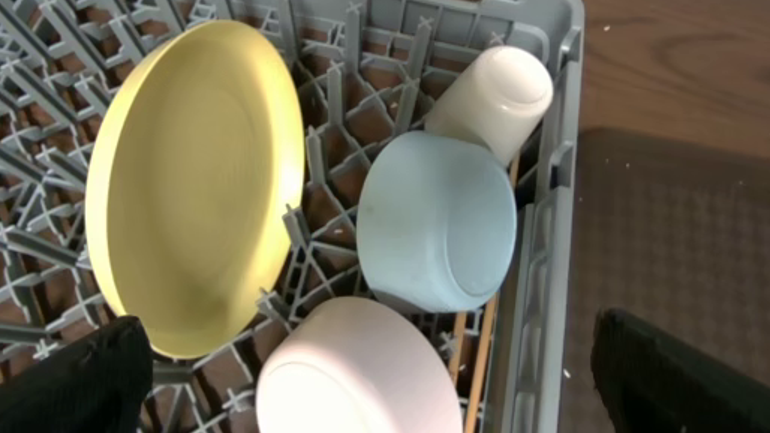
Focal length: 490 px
Query: Would the tool's pointing direction hit within 50 mm of the yellow plate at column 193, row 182? Reply YES or NO.
Result: NO
Query: how far ahead along the gripper direction is the yellow plate
Result: about 174 mm
Query: Q: in the gripper frame, how should the end effector translate to align with the small white cup at column 354, row 376?
Result: left: 5 mm, then down: 121 mm
Query: From the camera, how far is the small white cup at column 354, row 376?
Result: about 233 mm
